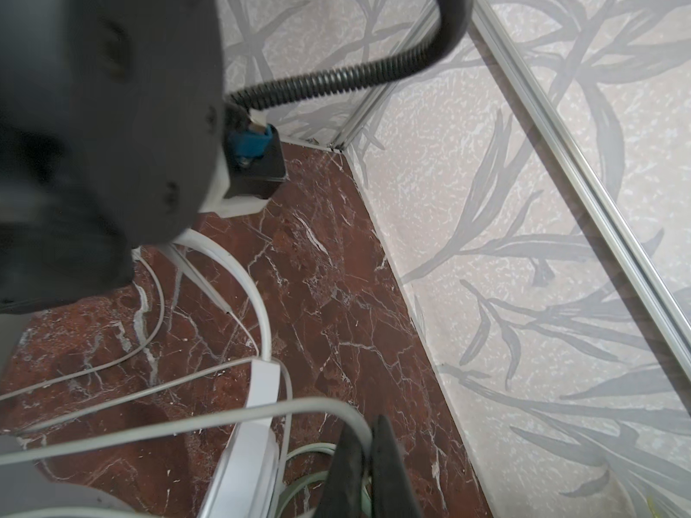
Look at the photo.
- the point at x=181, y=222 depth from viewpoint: 72 millimetres
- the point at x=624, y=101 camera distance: 394 millimetres
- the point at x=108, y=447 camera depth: 302 millimetres
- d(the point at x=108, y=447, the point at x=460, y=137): 673 millimetres
